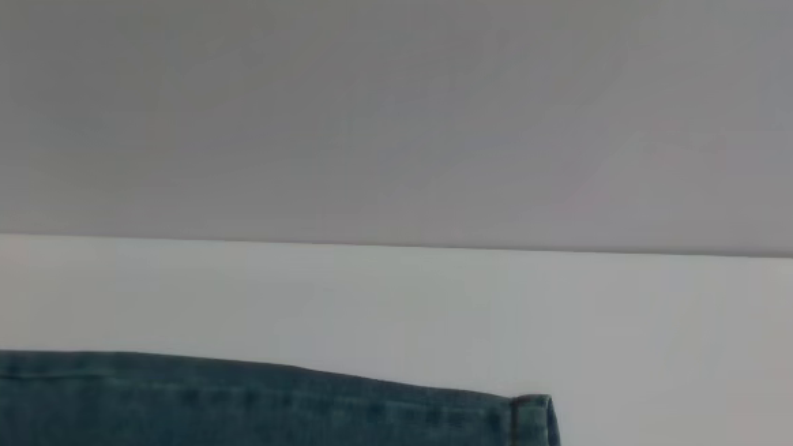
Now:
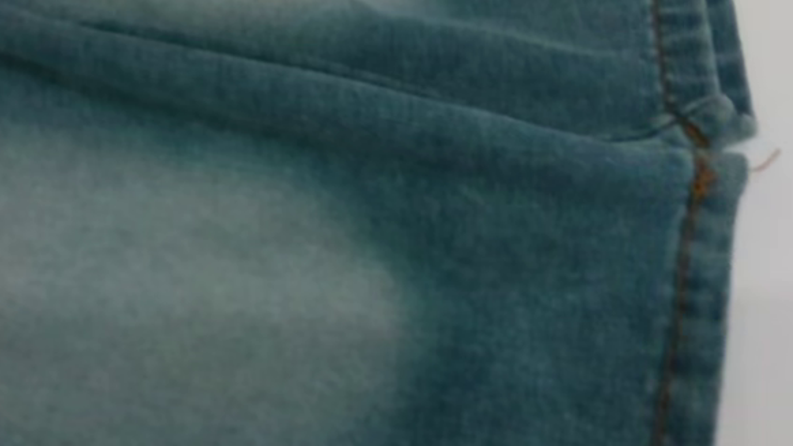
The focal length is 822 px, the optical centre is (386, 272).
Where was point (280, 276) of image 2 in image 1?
out of view
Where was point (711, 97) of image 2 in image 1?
out of view
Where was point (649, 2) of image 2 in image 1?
out of view
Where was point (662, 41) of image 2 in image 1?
out of view
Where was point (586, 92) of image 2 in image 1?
out of view
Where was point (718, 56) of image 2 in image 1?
out of view
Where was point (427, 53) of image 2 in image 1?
out of view
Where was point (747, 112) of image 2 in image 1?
out of view
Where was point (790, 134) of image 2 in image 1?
out of view
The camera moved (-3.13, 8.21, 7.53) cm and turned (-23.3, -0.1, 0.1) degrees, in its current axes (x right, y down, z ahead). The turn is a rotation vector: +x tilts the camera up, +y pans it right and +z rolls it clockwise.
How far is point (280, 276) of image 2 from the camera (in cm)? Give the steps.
Same point in image 1: out of view, so can't triangulate
Depth ≈ 22.9 cm
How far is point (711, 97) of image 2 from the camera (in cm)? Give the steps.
Same point in image 1: out of view, so can't triangulate
Depth ≈ 24.8 cm
